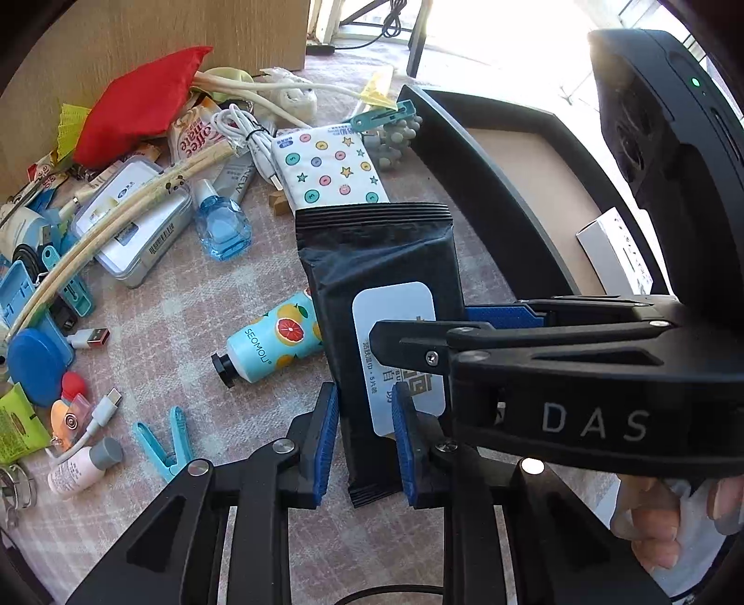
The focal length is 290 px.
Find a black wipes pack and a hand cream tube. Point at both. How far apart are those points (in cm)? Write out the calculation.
Black wipes pack: pixel (381, 260), depth ≈ 11.9 cm
Hand cream tube: pixel (275, 339), depth ≈ 13.3 cm
Offset across the image ≈ 6.1 cm
Depth offset = 13.3 − 11.9 = 1.4 cm
Distance = √(offset across the image² + depth offset²) = √(6.1² + 1.4²) = 6.3 cm
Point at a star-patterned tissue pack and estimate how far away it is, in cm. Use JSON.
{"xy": [330, 168], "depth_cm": 15.8}
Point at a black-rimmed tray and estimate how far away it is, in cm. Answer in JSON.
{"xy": [488, 196], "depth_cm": 18.0}
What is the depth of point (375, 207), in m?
0.120
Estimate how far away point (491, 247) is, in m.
0.200
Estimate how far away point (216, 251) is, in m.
0.149
